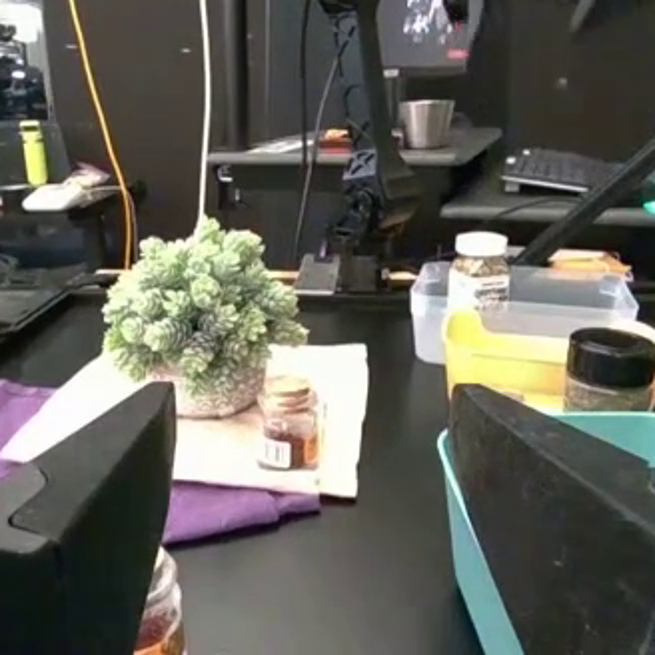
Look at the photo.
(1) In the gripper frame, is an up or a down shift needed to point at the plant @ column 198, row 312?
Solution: down
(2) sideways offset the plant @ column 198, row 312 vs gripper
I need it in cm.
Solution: left: 3.8 centimeters
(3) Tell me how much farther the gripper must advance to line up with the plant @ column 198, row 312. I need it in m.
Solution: 0.315 meters
